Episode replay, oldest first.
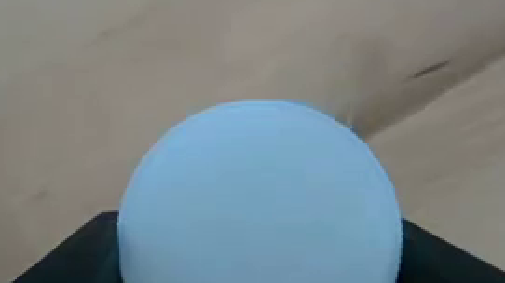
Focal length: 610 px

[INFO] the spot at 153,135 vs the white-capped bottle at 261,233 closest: the white-capped bottle at 261,233
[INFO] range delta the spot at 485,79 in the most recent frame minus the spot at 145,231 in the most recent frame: 199 millimeters
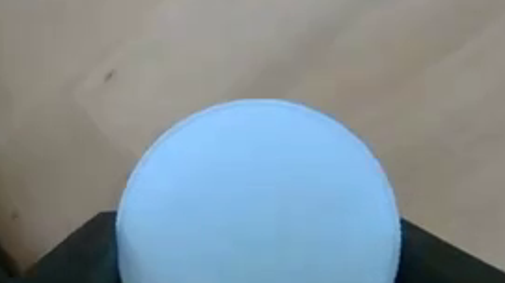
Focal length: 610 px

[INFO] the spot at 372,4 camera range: 186 millimeters
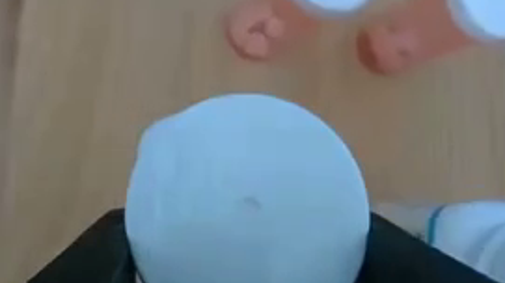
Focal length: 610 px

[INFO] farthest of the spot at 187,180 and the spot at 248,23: the spot at 248,23
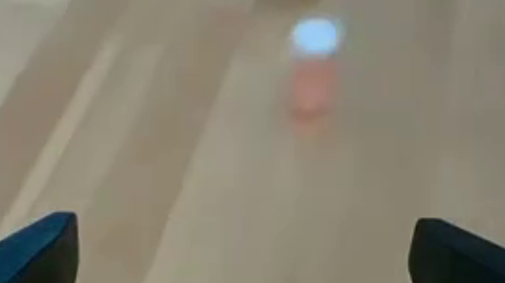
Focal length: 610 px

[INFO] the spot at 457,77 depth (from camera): 409 millimeters
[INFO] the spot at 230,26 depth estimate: 437 millimeters
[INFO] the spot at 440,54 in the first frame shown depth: 338 millimeters
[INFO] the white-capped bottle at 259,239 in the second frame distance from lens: 94 millimeters
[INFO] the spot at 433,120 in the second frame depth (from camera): 183 millimeters
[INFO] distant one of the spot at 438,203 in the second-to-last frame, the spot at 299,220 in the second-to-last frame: the spot at 438,203 in the second-to-last frame
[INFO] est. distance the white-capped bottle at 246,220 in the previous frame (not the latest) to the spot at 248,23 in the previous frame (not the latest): 129 millimeters
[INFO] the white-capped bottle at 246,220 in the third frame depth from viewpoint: 91 millimeters
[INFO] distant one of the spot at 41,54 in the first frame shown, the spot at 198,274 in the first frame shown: the spot at 41,54 in the first frame shown
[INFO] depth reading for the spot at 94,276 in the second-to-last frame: 77 millimeters
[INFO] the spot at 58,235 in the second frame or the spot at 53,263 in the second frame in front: the spot at 53,263 in the second frame
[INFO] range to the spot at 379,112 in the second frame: 183 millimeters
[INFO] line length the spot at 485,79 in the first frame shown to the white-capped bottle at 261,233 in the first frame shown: 230 millimeters
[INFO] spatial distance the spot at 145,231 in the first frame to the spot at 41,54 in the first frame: 221 millimeters
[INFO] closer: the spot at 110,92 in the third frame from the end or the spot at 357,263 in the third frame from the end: the spot at 357,263 in the third frame from the end
